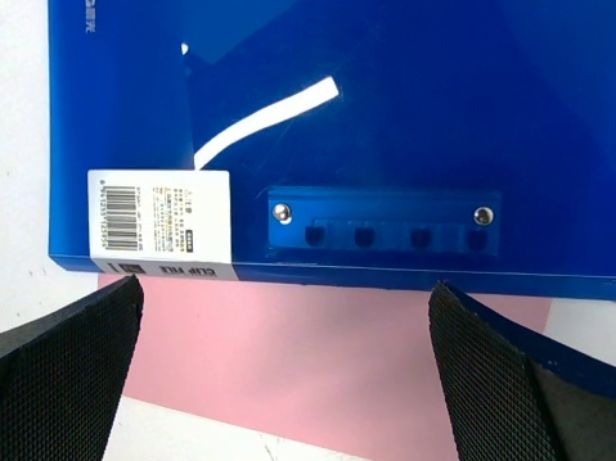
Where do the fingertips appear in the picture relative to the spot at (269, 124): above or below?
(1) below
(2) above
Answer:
(1)
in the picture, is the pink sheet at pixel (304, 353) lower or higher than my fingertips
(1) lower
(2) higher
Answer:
(1)
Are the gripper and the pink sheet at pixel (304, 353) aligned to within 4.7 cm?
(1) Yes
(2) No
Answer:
(2)
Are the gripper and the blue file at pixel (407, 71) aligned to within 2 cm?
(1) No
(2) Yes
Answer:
(1)
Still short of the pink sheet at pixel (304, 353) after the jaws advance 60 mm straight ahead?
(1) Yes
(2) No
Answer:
(2)
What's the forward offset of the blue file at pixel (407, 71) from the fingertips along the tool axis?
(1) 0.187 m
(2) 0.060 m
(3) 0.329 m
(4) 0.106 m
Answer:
(4)
